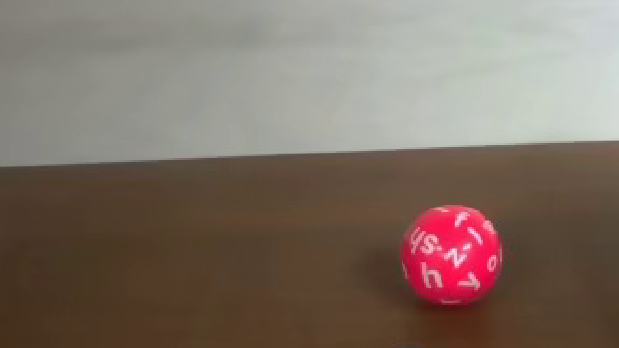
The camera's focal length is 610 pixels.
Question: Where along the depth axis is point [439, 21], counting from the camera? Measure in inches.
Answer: approximately 22.9 inches

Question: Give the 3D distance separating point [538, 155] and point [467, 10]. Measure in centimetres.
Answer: approximately 15.7 centimetres

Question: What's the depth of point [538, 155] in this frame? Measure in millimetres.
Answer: approximately 585 millimetres

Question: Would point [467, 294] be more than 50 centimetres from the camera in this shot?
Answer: no

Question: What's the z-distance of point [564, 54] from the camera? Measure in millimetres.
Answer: approximately 574 millimetres

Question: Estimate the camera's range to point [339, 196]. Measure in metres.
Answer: approximately 0.555 metres

